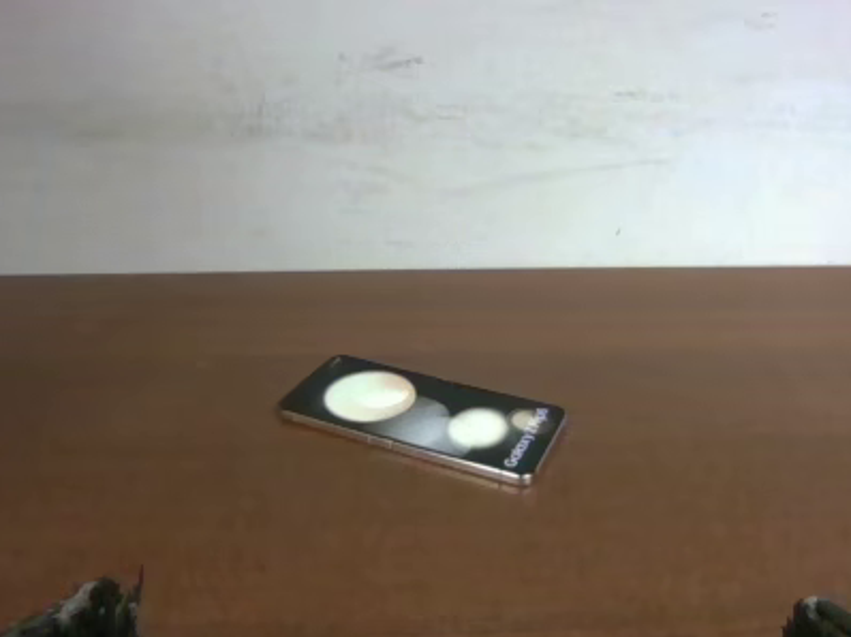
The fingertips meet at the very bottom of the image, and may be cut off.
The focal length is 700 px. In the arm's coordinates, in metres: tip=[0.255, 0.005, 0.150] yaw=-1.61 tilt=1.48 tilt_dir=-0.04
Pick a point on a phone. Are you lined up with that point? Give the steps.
Phone: pixel (482, 430)
Where the gripper would land, going straight down: below the picture
Error right in the picture: about 0.002 m
Error up in the picture: about 0.271 m
Picture right, in the arm's axes = (cos(yaw), sin(yaw)) = (cos(-1.61), sin(-1.61)) = (-0.039, -0.999)
Picture up, in the arm's axes = (-sin(yaw), cos(yaw)) = (0.999, -0.039)
Move = error right * picture right + error up * picture up = 0.002 * (-0.039, -0.999) + 0.271 * (0.999, -0.039) = (0.271, -0.013) m
Goal = tip + move = (0.255, 0.005) + (0.271, -0.013) = (0.526, -0.008) m
Length of the move = sqrt(0.271^2 + (-0.013)^2) = 0.271 m
Lined up (within 0.02 m)? 0.271 >= 0.02, so no
